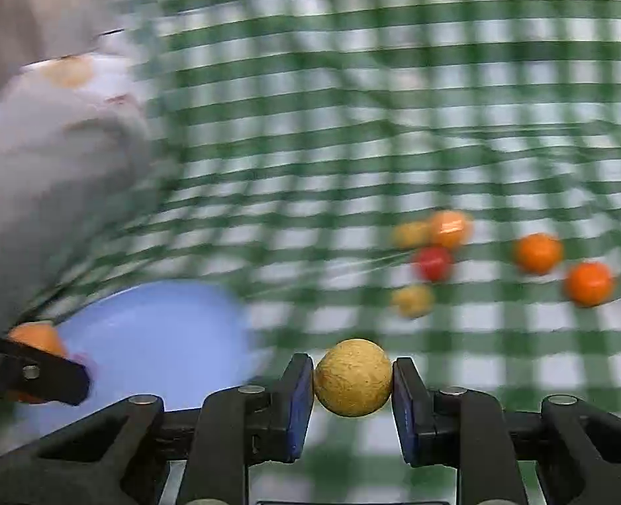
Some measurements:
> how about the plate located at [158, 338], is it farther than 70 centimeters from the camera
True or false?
false
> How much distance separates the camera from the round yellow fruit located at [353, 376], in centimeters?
13.2 centimeters from the camera.
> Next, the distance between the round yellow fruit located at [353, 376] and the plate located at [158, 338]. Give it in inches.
The distance is about 12.3 inches.
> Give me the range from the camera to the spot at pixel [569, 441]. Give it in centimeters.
It's about 7.0 centimeters away.
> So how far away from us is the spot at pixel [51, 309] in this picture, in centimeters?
Roughly 46.9 centimeters.
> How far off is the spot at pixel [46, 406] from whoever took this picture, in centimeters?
About 34.6 centimeters from the camera.
